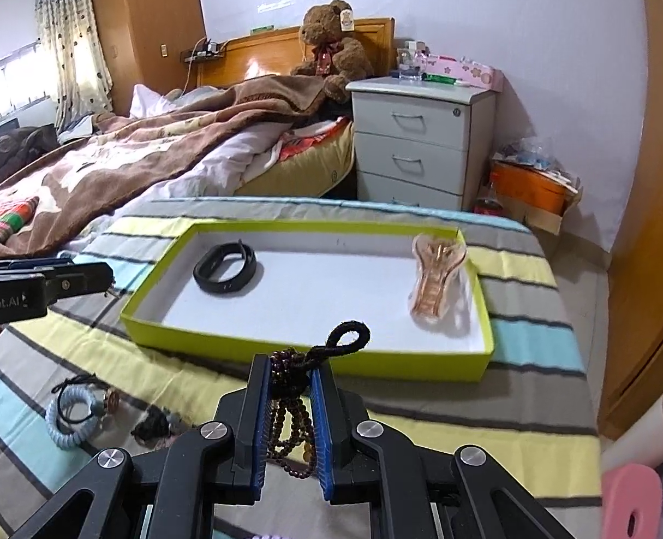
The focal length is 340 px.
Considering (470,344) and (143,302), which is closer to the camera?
(470,344)

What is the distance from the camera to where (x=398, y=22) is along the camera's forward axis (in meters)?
1.136

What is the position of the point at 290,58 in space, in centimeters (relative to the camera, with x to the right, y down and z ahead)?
(-17.9, -109.2, 148.5)

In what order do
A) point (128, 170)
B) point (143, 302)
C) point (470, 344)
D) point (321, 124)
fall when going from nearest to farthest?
point (470, 344)
point (143, 302)
point (128, 170)
point (321, 124)

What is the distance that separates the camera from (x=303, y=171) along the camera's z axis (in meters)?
0.979

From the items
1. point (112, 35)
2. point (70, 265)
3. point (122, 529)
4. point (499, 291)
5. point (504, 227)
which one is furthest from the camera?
point (112, 35)

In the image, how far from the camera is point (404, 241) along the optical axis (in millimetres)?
321

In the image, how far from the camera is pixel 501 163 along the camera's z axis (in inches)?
41.36

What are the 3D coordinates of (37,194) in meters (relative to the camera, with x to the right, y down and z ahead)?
(-0.912, -0.253, 0.739)

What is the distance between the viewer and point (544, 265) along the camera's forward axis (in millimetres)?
309

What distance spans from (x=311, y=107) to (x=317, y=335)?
1029 mm

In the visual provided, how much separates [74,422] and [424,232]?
0.343 meters

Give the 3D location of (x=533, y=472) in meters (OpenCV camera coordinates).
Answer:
(0.130, 0.120, 0.151)

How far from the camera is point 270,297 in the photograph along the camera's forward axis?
28.6 centimetres

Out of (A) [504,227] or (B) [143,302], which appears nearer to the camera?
(B) [143,302]

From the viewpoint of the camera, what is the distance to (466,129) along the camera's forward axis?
0.834m

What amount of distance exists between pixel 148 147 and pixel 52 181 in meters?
0.387

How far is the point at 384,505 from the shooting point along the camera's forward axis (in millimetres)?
54

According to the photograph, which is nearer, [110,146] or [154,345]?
[154,345]

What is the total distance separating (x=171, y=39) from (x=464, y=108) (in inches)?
77.63

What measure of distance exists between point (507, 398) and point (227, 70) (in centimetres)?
218.8

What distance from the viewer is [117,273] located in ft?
1.077

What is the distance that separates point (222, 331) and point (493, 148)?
1268 mm
